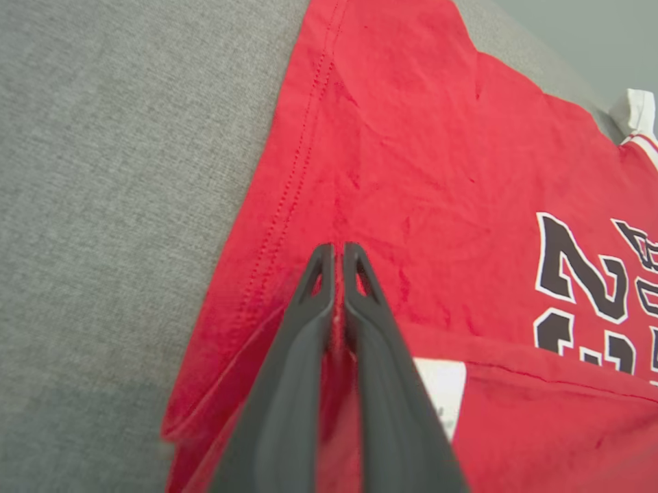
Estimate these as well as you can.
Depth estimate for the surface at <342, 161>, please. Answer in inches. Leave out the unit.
5.2
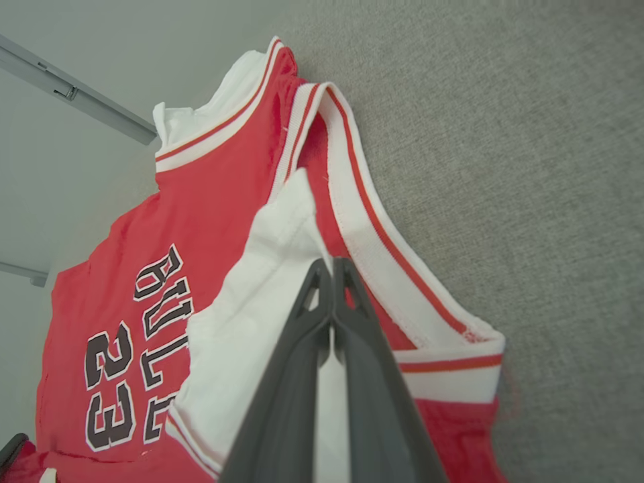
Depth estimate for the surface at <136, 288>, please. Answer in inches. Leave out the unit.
9.7
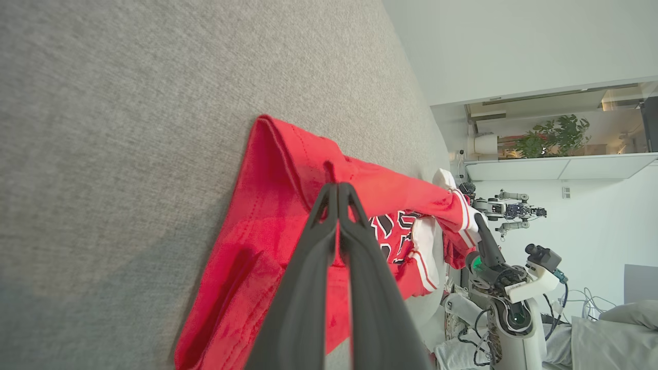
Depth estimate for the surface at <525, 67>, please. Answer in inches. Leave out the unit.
26.5
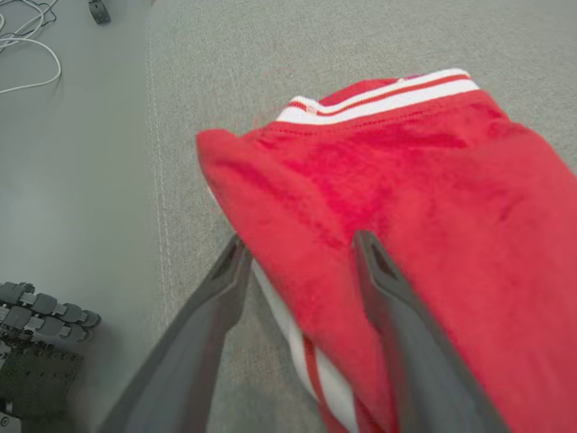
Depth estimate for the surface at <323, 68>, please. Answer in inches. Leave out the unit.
6.8
